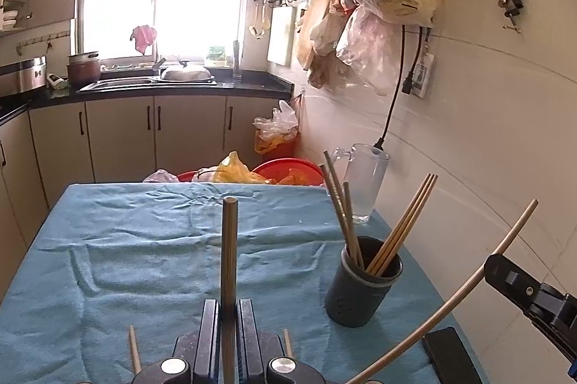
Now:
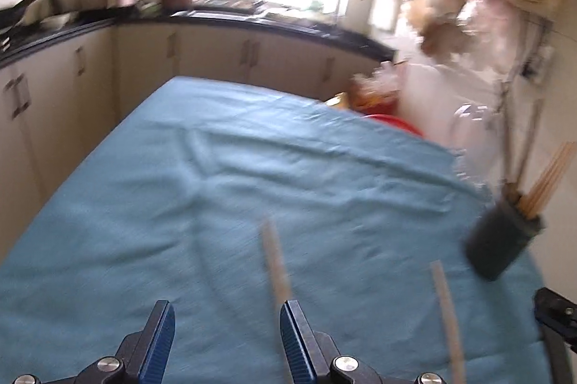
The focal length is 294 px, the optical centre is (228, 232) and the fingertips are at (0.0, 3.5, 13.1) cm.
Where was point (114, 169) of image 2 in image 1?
[28, 299]
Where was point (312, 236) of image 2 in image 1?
[170, 333]
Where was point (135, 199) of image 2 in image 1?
[44, 327]
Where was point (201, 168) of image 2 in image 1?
[86, 290]
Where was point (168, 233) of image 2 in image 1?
[66, 351]
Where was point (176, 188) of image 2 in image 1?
[70, 311]
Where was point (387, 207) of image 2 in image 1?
[246, 286]
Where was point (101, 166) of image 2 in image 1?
[19, 298]
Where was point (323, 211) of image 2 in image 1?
[181, 309]
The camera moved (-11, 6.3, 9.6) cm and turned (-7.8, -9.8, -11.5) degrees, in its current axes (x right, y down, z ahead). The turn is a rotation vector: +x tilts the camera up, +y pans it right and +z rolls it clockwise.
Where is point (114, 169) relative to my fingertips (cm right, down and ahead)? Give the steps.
Same point in image 1: (28, 299)
Lens distortion: too large to triangulate
Depth ≈ 29.1 cm
Right of the camera ≈ -12.1 cm
Down from the camera ≈ -6.8 cm
From the fingertips = (right, down, depth) - fingertips = (-12.1, -6.8, 29.1) - (0.0, 3.5, 13.1) = (-12.1, -10.3, 16.0) cm
Would the fingertips close on that exact spot? no
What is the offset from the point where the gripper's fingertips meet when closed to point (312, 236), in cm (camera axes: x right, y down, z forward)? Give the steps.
Same point in image 1: (170, 333)
Lens distortion: too large to triangulate
Depth ≈ 25.9 cm
Right of the camera ≈ 7.6 cm
Down from the camera ≈ 0.3 cm
From the fingertips = (right, down, depth) - fingertips = (7.6, 0.3, 25.9) - (0.0, 3.5, 13.1) = (7.6, -3.2, 12.8) cm
Would the fingertips close on that exact spot? no
